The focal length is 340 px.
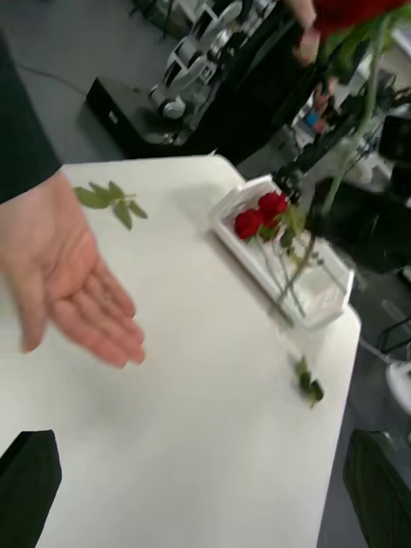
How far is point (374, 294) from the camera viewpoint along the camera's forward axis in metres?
3.967

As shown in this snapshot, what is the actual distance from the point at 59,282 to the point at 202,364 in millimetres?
326

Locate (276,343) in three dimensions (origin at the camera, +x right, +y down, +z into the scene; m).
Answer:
(0.155, 0.147, 0.709)

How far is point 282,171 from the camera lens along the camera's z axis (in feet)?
3.984

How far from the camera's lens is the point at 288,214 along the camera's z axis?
0.909 metres

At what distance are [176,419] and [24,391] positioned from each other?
0.197m

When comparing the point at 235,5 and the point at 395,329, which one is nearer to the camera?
the point at 235,5

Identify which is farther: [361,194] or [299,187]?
[299,187]

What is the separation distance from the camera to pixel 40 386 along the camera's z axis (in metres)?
0.371

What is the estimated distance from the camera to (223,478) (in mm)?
448

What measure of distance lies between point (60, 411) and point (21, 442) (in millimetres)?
313

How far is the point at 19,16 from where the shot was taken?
2.389 meters

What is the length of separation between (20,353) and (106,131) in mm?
2206

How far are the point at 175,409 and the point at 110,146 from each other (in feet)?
6.843

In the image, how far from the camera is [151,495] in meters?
0.379

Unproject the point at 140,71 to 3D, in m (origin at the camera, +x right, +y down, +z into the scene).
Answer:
(-0.612, -1.979, 3.245)

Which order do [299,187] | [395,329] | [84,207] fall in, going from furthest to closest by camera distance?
[395,329] > [299,187] > [84,207]

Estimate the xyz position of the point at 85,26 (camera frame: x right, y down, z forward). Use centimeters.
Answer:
(-107.3, -224.4, 300.7)

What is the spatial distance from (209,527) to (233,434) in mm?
127

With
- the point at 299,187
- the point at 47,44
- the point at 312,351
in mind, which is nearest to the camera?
the point at 312,351

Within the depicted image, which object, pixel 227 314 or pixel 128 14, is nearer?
pixel 227 314

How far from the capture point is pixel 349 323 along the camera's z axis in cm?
101.5

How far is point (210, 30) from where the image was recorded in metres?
2.004
